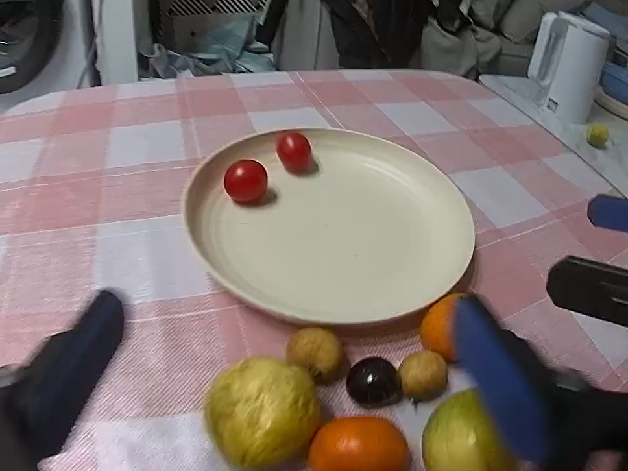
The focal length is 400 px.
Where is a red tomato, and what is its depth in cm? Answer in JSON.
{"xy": [246, 178], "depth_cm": 27.4}
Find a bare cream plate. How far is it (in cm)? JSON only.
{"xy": [362, 239], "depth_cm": 26.4}
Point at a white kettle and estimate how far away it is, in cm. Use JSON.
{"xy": [571, 48], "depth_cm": 63.5}
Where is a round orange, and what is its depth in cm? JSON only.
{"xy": [358, 455], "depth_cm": 12.1}
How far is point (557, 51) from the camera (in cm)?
65.8
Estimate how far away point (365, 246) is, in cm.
25.9
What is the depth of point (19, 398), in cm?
5.8
